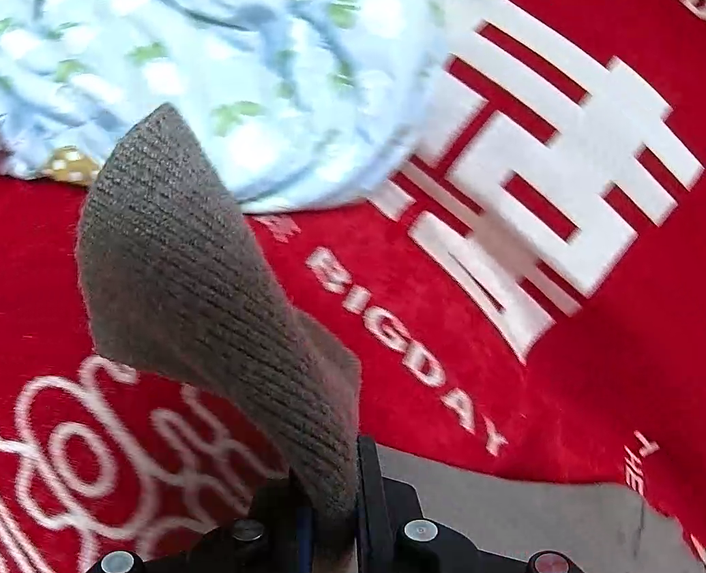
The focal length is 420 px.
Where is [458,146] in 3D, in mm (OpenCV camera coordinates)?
(91, -123, 343)

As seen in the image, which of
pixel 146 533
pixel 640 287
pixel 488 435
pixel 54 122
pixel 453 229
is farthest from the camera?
pixel 453 229

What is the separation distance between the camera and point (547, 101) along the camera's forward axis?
0.311 metres

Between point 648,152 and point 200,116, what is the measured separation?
1.157ft

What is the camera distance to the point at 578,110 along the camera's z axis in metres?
0.305

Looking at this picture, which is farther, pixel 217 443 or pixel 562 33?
pixel 562 33

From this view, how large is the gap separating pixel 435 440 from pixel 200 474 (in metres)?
0.139

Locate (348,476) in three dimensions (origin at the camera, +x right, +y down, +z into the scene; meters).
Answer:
(-0.001, 0.041, 0.085)

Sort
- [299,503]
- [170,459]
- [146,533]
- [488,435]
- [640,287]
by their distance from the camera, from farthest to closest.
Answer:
[640,287] → [488,435] → [170,459] → [146,533] → [299,503]

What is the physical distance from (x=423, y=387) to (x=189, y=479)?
0.152 m

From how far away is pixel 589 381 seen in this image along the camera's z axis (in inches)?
13.92

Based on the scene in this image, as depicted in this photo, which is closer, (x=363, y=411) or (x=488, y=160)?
(x=363, y=411)

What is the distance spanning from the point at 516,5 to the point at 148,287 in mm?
396

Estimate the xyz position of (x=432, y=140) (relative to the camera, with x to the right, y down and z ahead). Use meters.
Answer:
(0.069, -0.130, 0.350)

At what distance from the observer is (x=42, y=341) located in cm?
14.2

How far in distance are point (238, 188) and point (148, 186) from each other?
17.0 centimetres

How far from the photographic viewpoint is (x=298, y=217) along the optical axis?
10.85 inches

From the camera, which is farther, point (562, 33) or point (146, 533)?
point (562, 33)

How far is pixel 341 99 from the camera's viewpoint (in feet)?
0.813

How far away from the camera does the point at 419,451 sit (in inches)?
8.60

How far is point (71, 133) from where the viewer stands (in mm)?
176

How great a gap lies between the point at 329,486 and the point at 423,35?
0.279 m

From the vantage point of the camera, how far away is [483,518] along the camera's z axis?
21.1 centimetres
